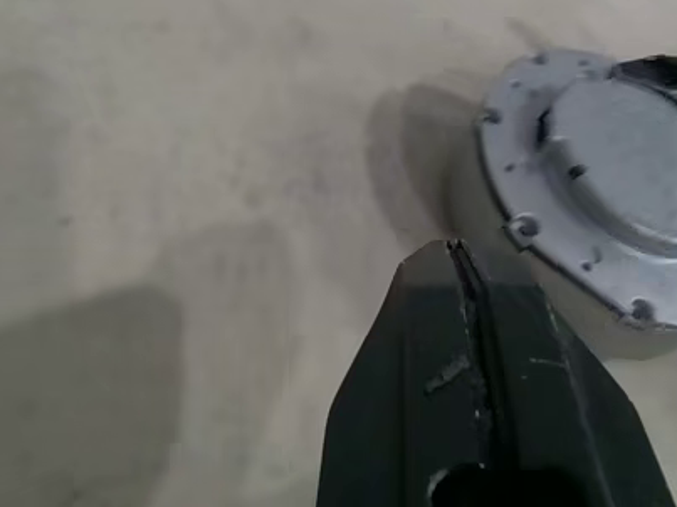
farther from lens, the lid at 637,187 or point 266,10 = Point 266,10
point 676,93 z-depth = 0.198 m
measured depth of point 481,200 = 0.182 m
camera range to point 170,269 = 0.150 m
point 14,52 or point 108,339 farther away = Point 14,52
